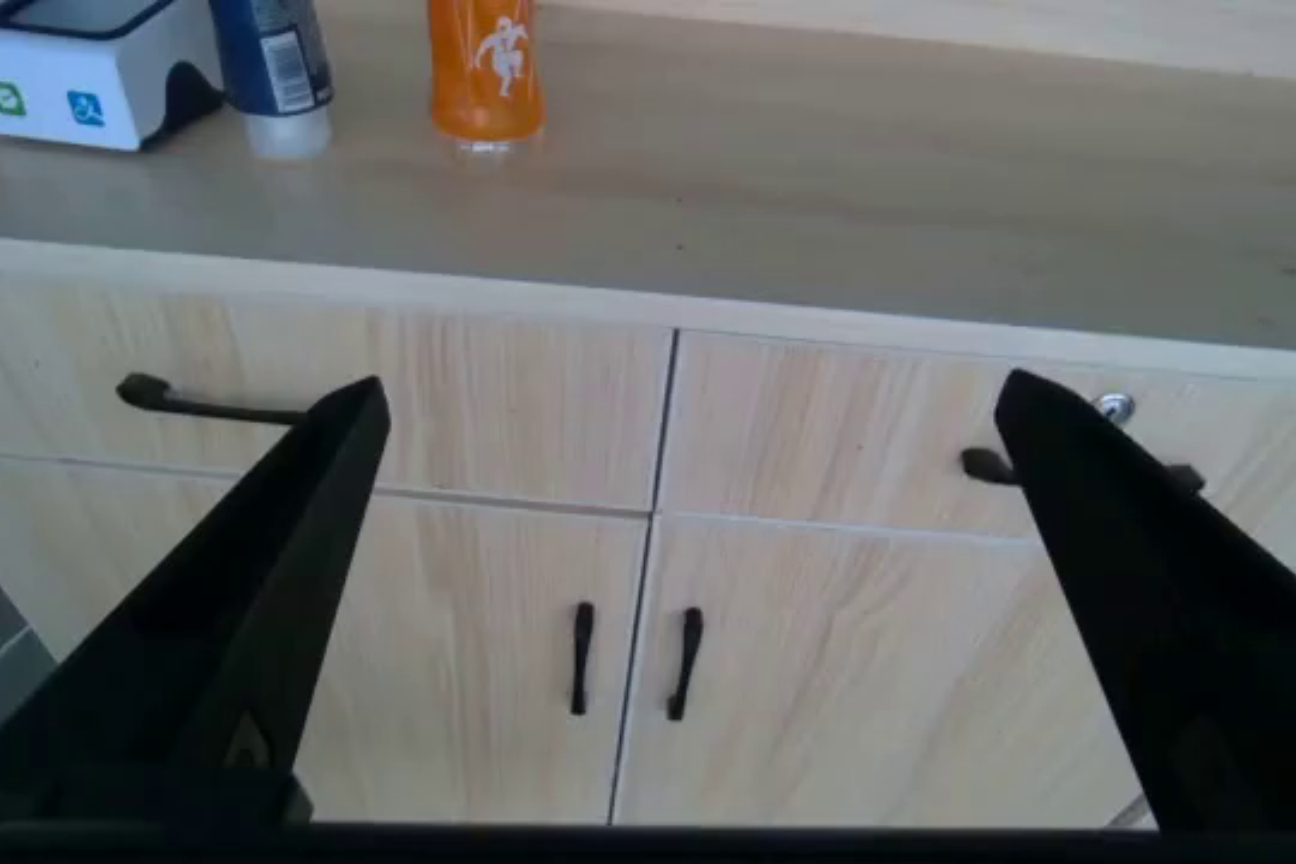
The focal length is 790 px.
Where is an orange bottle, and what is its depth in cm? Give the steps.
Location: (486, 92)
Opposite edges: (433, 75), (536, 70)
Size in the image = √((536 - 433)² + (75 - 70)²) = 103 px
Actual size ≈ 5.8 cm
Distance from the camera = focal length · actual size / size in the image = 790 · 5.8 / 103 = 44.5 cm
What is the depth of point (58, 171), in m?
0.410
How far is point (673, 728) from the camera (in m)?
0.688
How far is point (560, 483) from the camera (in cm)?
46.1
